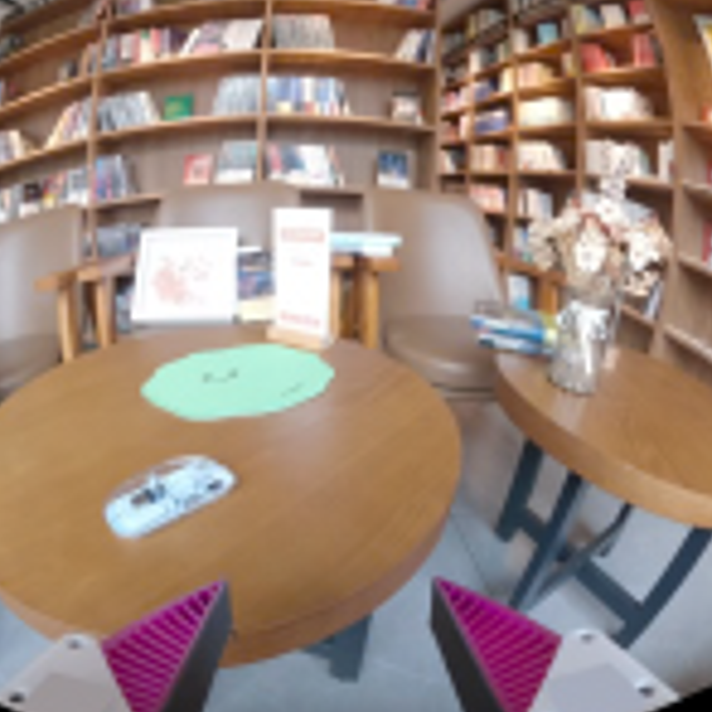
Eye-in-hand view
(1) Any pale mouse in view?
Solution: yes
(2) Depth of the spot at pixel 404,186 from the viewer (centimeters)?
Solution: 220.7 cm
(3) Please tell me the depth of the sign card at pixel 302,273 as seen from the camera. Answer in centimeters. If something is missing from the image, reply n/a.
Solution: 65.2 cm
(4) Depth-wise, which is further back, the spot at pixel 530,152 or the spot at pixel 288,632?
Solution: the spot at pixel 530,152
